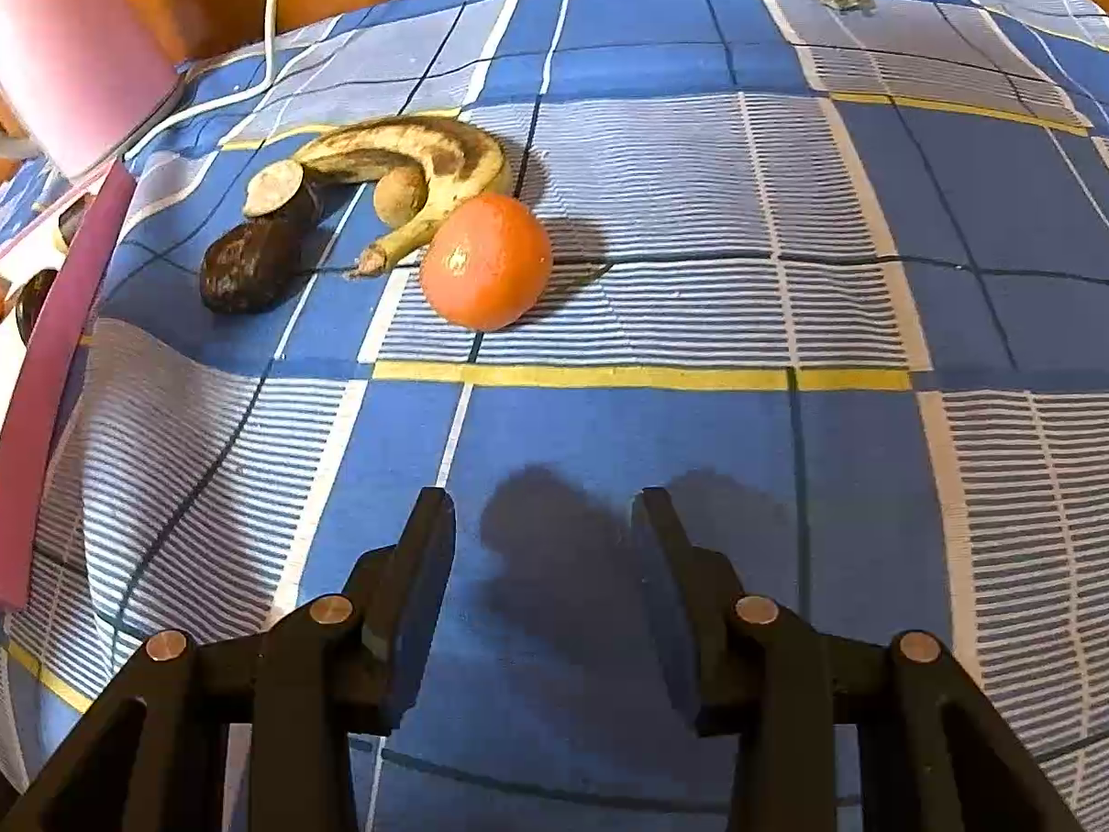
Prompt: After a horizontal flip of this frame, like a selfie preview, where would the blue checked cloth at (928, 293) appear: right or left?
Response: left

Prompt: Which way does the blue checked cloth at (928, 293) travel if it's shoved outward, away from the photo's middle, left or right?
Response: right

